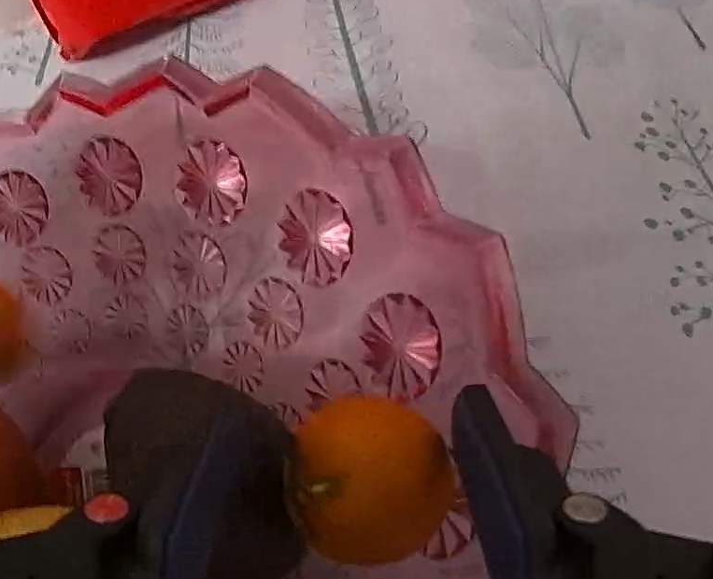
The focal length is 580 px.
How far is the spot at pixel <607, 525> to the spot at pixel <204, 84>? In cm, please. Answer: 16.4 centimeters
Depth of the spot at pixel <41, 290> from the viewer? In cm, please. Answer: 20.1 centimeters
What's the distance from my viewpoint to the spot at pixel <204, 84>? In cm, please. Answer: 17.0 centimeters
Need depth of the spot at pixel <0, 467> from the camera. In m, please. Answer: 0.140 meters
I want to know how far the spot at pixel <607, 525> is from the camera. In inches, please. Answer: 3.0 inches
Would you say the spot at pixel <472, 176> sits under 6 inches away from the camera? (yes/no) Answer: no
